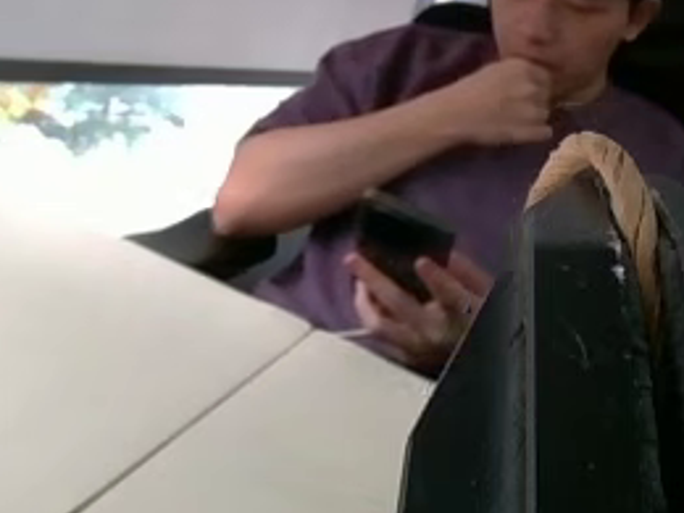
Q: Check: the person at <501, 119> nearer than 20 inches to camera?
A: Nope
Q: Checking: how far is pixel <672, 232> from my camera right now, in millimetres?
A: I'd estimate 78 millimetres.
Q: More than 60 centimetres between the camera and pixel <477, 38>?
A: Yep
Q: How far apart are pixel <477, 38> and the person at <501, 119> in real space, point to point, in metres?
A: approx 0.133 metres
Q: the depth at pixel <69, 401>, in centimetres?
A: Somewhere near 51.7 centimetres.
